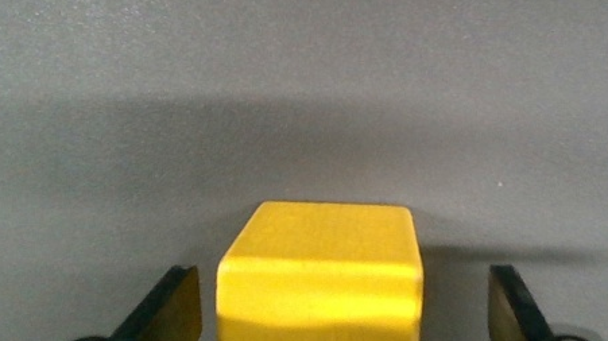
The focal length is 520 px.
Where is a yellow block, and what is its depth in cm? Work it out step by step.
Position in the image: (320, 281)
Opposite edges: (217, 312), (419, 312)
Size in the image = 419 - 217 = 202 px
Actual size: about 4.7 cm
Depth = focal length * actual size / size in the image = 520 * 4.7 / 202 = 12.1 cm
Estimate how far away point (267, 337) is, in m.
0.12
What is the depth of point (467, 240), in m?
0.17
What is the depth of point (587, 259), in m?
0.17
